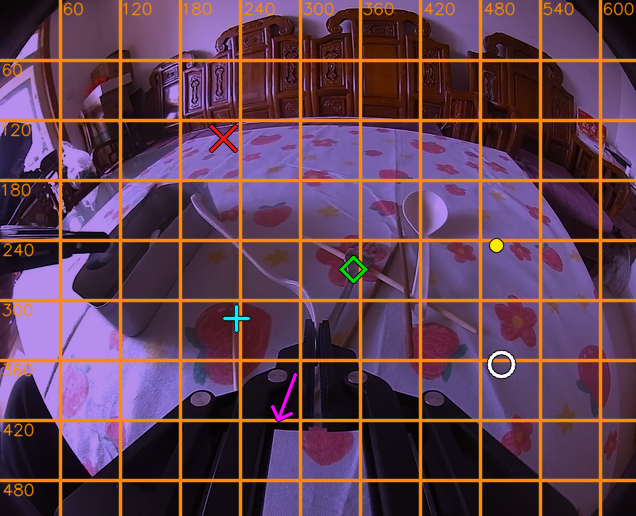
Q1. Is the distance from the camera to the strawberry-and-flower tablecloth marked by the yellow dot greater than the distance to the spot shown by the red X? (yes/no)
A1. No.

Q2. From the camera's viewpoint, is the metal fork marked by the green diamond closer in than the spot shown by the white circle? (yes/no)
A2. No.

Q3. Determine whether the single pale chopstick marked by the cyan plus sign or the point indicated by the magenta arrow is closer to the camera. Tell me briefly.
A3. The point indicated by the magenta arrow, I think.

